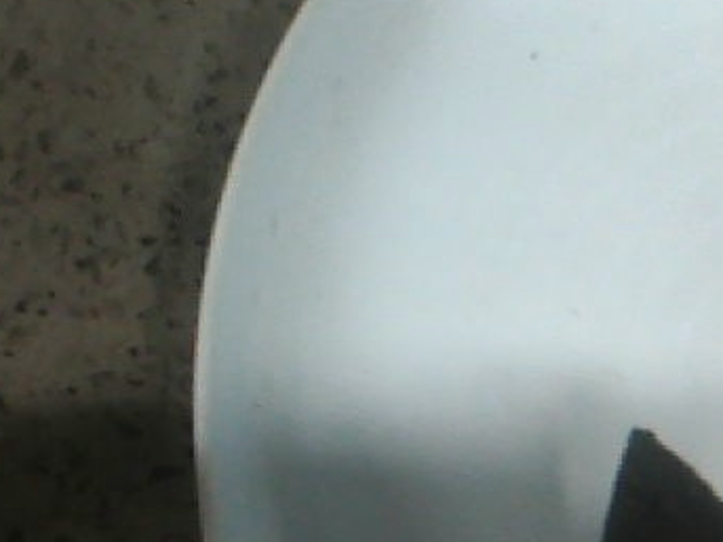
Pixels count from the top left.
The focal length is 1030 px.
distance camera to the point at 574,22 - 0.151 m.
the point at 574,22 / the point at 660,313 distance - 0.044 m.
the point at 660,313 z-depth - 0.155 m.
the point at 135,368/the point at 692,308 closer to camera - The point at 135,368.
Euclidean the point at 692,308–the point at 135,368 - 0.081 m.
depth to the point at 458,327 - 0.146 m.
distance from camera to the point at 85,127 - 0.138 m.
